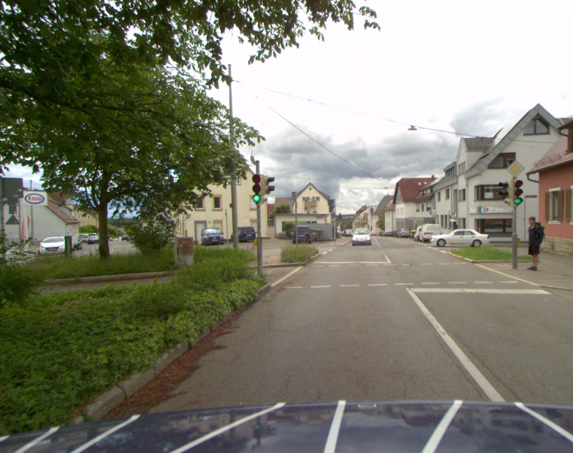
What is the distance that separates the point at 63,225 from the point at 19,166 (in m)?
63.0

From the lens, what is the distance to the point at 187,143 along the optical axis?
6255 mm

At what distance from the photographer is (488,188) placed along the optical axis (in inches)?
1103

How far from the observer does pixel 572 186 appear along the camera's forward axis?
1388cm

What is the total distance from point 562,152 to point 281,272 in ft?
49.4

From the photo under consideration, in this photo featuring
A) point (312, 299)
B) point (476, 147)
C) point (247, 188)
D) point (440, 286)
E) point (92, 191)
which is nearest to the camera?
point (312, 299)

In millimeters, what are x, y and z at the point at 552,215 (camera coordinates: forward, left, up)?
(15822, -13817, 553)

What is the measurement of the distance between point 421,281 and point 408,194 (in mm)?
68878

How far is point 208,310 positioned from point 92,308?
2505mm

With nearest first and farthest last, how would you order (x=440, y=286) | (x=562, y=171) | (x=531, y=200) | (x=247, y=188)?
(x=440, y=286) → (x=562, y=171) → (x=531, y=200) → (x=247, y=188)

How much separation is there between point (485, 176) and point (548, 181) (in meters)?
12.3

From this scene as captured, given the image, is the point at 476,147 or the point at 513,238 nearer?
the point at 513,238

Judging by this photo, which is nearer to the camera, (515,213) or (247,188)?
(515,213)

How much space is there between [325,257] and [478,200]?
1869 centimetres

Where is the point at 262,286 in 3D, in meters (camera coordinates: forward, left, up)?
(8.12, 0.47, -1.40)

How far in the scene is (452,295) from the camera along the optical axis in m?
7.34

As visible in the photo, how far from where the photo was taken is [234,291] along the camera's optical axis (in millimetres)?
6789

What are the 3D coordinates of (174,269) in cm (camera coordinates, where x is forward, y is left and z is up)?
(1224, 356, -144)

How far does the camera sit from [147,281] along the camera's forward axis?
11.6 m

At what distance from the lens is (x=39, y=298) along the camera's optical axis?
4857mm

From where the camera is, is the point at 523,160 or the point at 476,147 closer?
the point at 523,160

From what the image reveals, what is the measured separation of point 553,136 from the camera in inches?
1012

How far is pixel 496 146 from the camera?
90.2 feet
